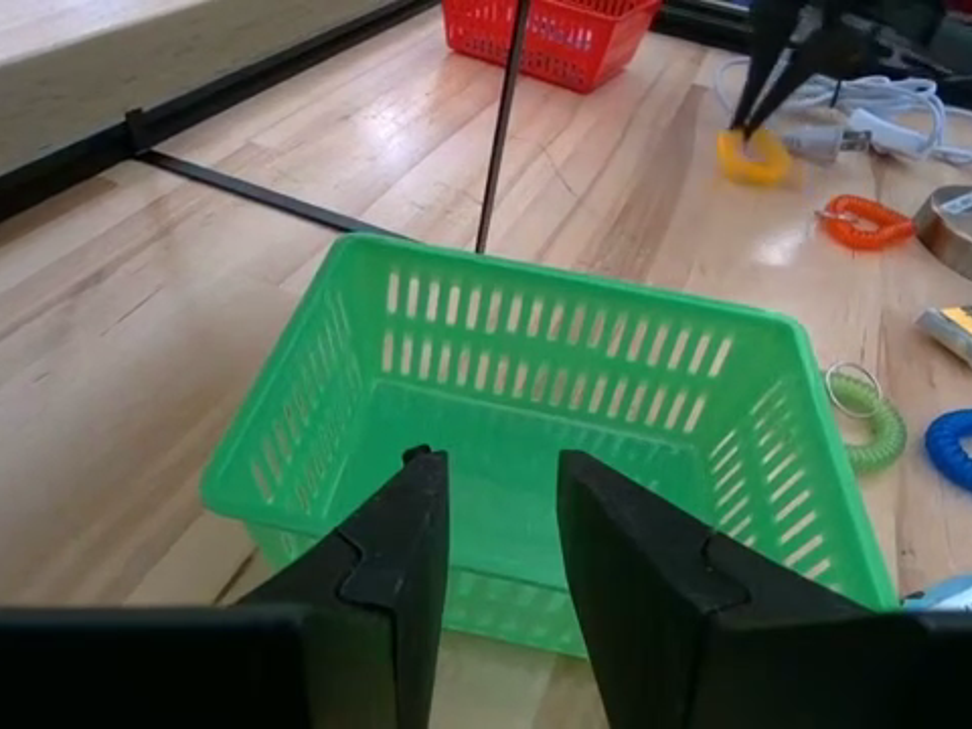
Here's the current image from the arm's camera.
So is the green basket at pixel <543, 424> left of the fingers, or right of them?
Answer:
right
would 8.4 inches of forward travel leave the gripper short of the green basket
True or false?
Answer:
false
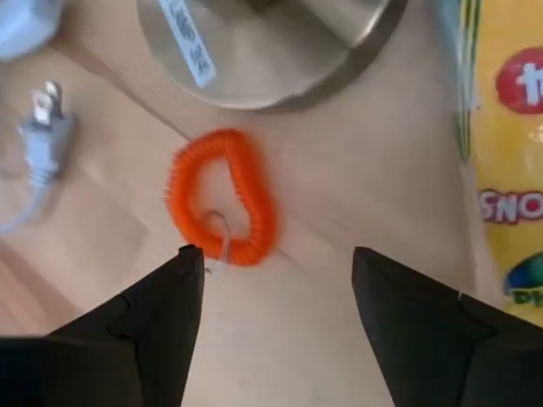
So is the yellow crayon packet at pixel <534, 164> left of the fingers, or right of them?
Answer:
right
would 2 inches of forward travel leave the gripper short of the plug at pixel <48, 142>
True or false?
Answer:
true
